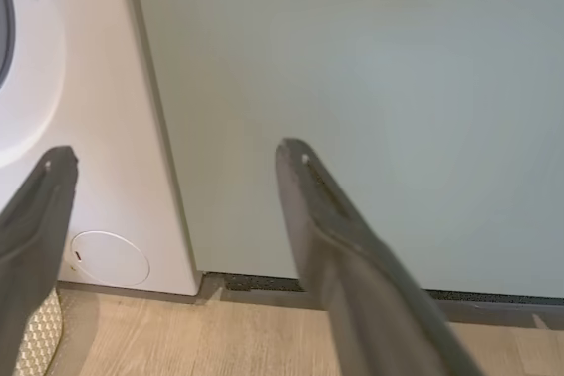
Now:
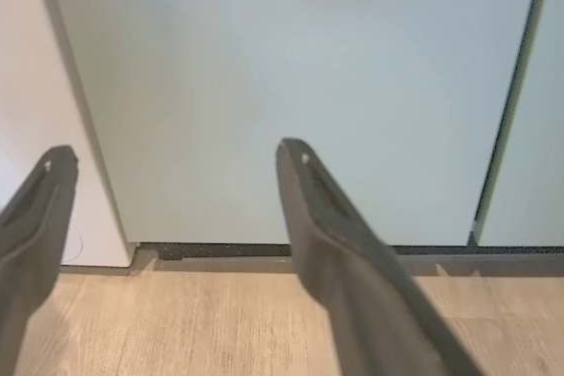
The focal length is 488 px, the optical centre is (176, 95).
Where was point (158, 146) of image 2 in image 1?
[237, 174]
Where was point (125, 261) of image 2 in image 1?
[192, 290]
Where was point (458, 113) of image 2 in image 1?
out of view
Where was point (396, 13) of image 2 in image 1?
[512, 43]
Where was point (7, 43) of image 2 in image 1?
[89, 64]
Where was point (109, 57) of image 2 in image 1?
[192, 81]
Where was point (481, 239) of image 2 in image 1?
out of view
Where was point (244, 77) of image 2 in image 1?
[336, 106]
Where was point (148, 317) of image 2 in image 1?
[217, 352]
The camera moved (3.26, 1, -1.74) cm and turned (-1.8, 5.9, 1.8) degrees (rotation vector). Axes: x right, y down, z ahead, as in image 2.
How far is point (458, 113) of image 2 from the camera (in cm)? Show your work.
In image 1: out of view, so can't triangulate
Depth by eye ≈ 45.6 cm
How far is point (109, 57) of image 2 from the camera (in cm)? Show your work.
In image 1: (192, 81)
Lens distortion: small
With the camera's turn undone = (192, 81) rotated by (1.8, -5.9, -1.8) degrees = (141, 66)
Parallax in x = 141 − 109 = 32 px
Pixels from centre = 141 − 176 = -35 px
Depth = (focal length × move right − pixels from centre × move ahead) / parallax = (488 × 3.26 − (-35) × (-1.74)) / 32 = (1590.88 − 60.9) / 32 = 1529.98 / 32 = 47.8 cm
